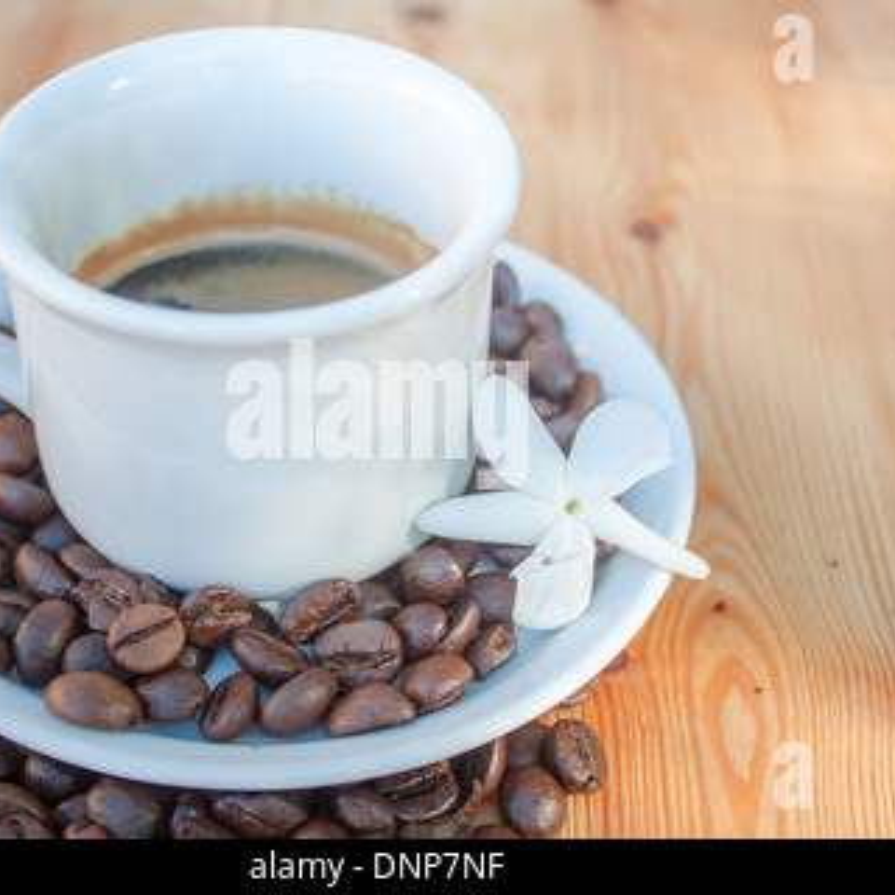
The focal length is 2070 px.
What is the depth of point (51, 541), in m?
0.292
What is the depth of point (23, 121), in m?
0.276
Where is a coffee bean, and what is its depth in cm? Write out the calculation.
Location: (93, 700)
Endpoints: (46, 689), (141, 711)
Size in pixels = sqrt((141 - 46)**2 + (711 - 689)**2) = 98 px
Real size ~ 1.3 cm
Depth = focal length * real size / size in pixels = 2070 * 1.3 / 98 = 27.5 cm
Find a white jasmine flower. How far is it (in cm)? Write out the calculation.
Location: (560, 499)
Endpoints: (474, 420), (703, 577)
Size in pixels = sqrt((703 - 474)**2 + (577 - 420)**2) = 278 px
Real size ~ 3.9 cm
Depth = focal length * real size / size in pixels = 2070 * 3.9 / 278 = 29.0 cm
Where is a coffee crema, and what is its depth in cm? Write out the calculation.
Location: (253, 255)
Endpoints: (76, 267), (429, 247)
Size in pixels = sqrt((429 - 76)**2 + (267 - 247)**2) = 354 px
Real size ~ 5.4 cm
Depth = focal length * real size / size in pixels = 2070 * 5.4 / 354 = 31.6 cm
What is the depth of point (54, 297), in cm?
25.3
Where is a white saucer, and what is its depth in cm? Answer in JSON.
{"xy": [247, 756], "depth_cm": 26.3}
